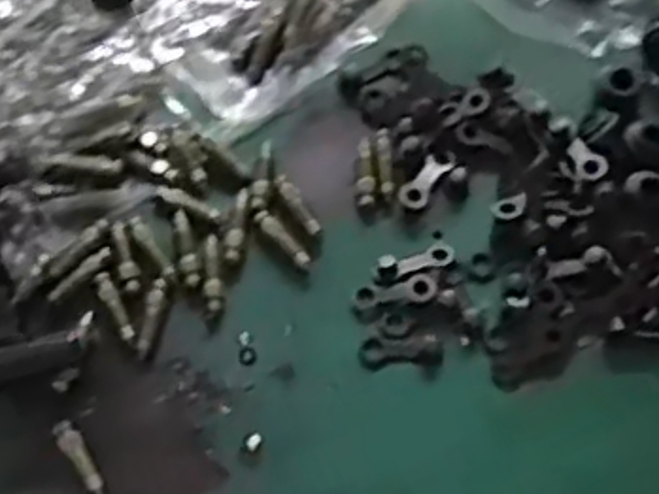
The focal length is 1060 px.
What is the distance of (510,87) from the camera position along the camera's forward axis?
16.45 inches

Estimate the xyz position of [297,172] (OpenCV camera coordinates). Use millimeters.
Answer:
(-12, -29, 406)

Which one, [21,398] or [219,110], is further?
[219,110]

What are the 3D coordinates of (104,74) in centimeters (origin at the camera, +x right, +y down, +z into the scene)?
(-8.5, -6.5, 39.8)

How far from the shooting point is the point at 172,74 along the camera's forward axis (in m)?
0.413

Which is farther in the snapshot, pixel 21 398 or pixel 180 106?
pixel 180 106

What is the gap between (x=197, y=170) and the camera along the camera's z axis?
1.307ft

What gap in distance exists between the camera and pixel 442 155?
1.319 feet

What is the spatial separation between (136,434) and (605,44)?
9.32 inches

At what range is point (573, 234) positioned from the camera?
1.261 feet

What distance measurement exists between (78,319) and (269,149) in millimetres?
95

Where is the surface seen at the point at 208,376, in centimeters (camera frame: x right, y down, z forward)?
(-4.3, 4.6, 37.6)

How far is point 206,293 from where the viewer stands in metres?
0.382

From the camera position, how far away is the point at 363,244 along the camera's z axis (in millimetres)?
393

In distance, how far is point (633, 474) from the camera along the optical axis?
36.8 centimetres

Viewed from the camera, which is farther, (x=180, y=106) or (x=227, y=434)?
(x=180, y=106)

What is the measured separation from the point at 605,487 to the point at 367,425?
84 mm

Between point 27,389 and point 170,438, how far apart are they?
0.053 metres

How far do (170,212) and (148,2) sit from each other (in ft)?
0.281

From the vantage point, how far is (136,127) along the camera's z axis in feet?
1.329

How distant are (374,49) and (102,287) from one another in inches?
5.54
